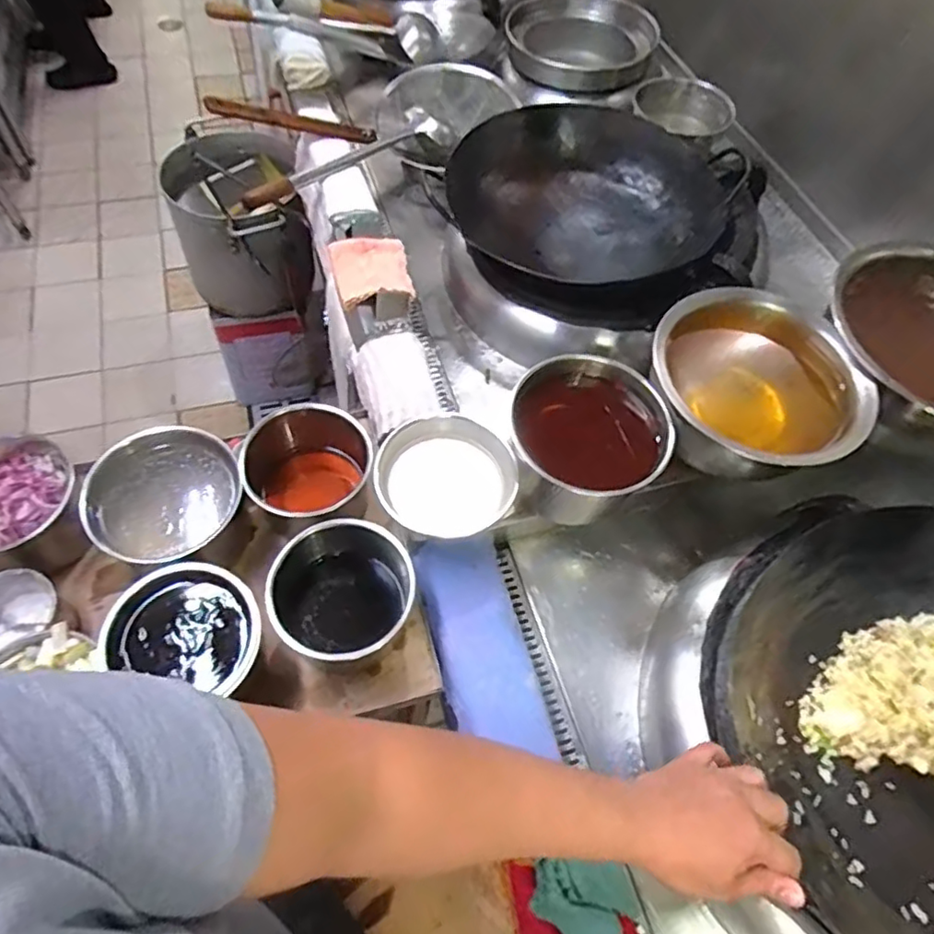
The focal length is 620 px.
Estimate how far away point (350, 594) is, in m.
0.664
